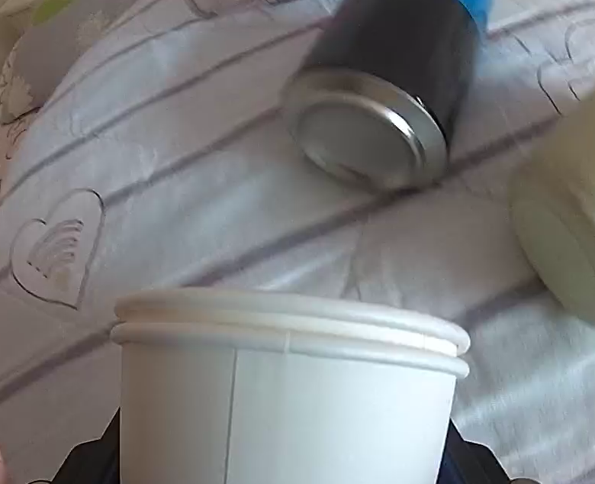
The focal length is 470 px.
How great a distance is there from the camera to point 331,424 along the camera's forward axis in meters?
0.065

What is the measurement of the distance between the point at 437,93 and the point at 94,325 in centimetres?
16.1

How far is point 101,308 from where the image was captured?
187mm

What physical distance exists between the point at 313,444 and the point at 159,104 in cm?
22.5

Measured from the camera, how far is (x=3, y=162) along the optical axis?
3.332 ft

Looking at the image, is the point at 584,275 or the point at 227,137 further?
the point at 227,137

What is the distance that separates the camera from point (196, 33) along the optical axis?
0.279 metres

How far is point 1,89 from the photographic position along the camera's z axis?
1238mm

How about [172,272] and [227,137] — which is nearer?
[172,272]

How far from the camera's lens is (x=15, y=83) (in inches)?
41.77

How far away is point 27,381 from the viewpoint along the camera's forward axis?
18.0 centimetres

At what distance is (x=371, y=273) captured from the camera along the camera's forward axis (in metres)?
0.169

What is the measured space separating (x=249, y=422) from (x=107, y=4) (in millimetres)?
1147

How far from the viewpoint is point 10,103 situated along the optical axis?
42.70 inches

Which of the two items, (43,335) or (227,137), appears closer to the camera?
(43,335)

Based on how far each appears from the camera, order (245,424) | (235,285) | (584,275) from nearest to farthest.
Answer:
(245,424), (584,275), (235,285)

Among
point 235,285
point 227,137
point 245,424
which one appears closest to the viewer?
point 245,424

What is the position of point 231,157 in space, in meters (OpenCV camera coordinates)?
(-0.030, -0.039, 0.212)

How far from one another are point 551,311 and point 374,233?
0.072 meters

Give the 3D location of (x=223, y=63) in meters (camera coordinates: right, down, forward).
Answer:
(-0.041, -0.102, 0.253)

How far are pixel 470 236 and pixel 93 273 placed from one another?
0.159m

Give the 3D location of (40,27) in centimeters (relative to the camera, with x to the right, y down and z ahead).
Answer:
(-66.9, -58.4, 102.1)

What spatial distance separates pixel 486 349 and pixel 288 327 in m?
0.104
